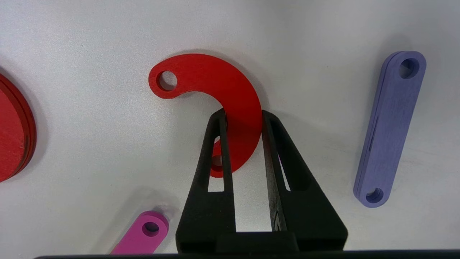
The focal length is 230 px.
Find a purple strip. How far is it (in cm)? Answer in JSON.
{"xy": [390, 129], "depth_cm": 12.2}
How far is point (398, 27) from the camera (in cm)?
11.7
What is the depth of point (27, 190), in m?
0.138
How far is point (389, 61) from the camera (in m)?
0.115
